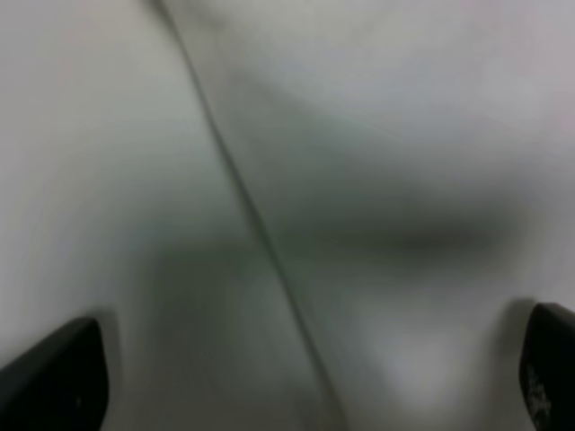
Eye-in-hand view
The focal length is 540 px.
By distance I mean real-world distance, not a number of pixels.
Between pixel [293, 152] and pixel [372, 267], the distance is 0.034m.
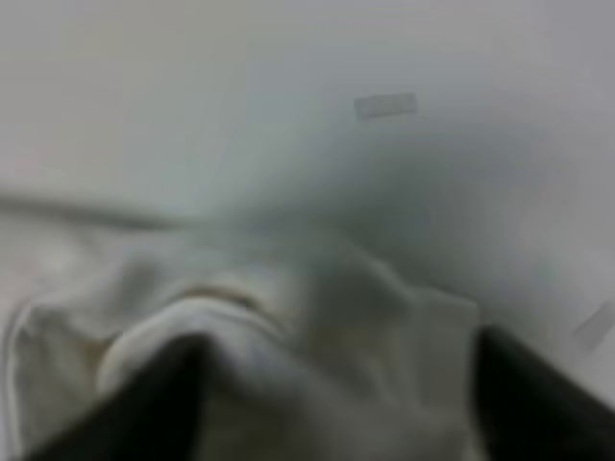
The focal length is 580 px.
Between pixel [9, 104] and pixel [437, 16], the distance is 0.186m.
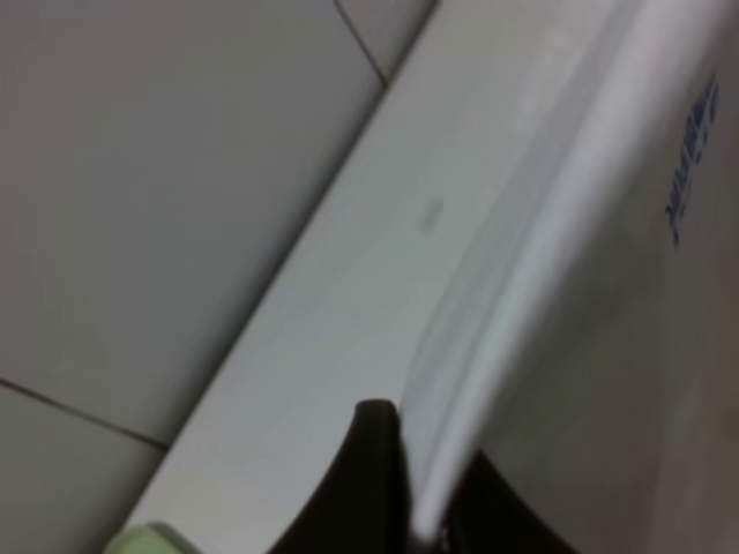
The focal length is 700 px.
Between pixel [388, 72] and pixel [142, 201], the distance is 0.289m.
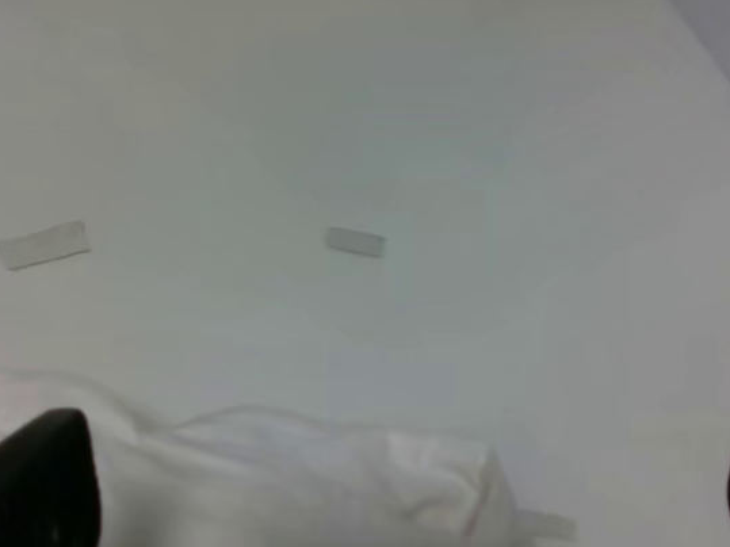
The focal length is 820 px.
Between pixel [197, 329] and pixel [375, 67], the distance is 0.224m.
